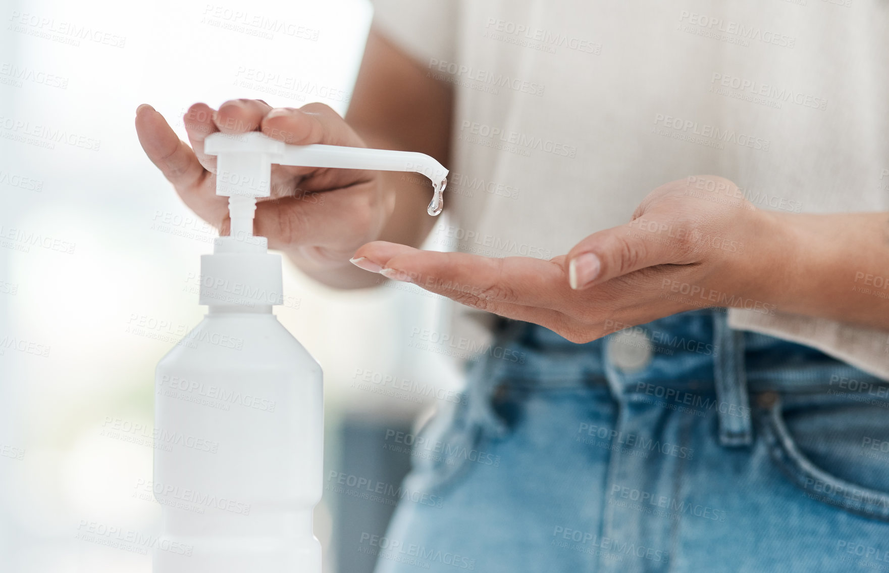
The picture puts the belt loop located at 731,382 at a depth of 0.327 m.
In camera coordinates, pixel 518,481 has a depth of 0.357 m.
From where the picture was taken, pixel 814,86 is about 0.343 m away.
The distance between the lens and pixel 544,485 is 0.354 m.
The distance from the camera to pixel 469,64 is 0.393 m.
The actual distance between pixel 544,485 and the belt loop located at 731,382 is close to 0.091 m.
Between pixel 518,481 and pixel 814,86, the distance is 0.212 m.
